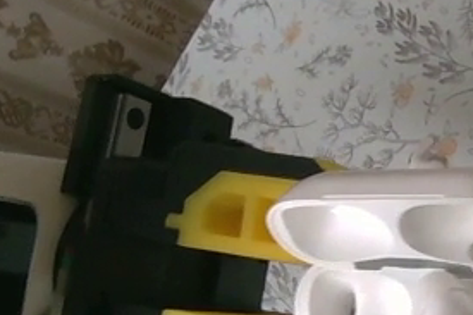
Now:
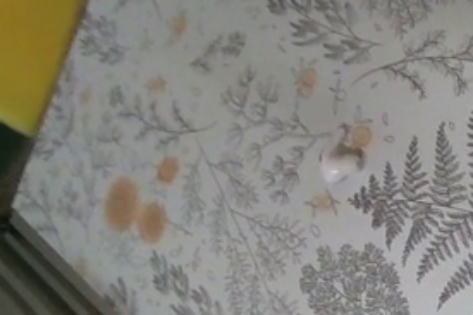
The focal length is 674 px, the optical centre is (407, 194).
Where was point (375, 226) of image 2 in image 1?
hidden
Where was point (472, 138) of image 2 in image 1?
out of view
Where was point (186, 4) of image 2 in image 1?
[301, 16]
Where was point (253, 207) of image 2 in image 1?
hidden
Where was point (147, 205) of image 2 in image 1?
hidden
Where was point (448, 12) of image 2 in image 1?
out of view
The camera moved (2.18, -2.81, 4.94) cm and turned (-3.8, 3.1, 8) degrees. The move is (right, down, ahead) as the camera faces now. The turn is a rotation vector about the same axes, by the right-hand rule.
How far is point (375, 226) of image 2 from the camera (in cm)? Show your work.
Match in image 1: hidden, so can't triangulate
Estimated depth ≈ 36.8 cm
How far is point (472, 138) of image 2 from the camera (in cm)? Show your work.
Match in image 1: out of view, so can't triangulate
Estimated depth ≈ 34.3 cm
